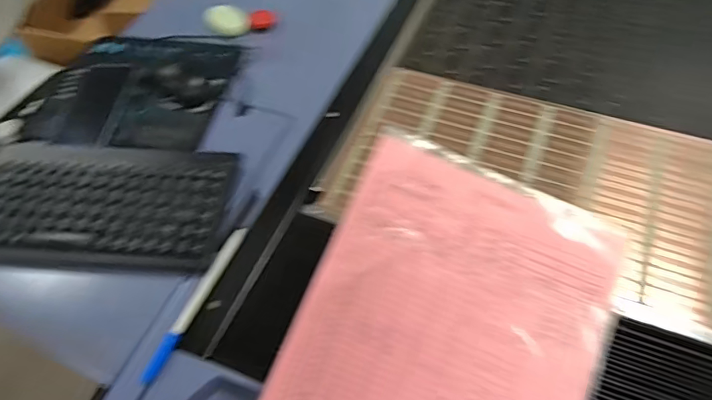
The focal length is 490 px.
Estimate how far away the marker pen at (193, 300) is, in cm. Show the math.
Edge pixels: (242, 228), (142, 385)
Physical size across the line of sight ≈ 18.6 cm
Size in pixels = sqrt((242 - 142)^2 + (385 - 228)^2) = 186 px
Distance = focal length * physical size / size in pixels = 490 * 18.6 / 186 = 49.0 cm
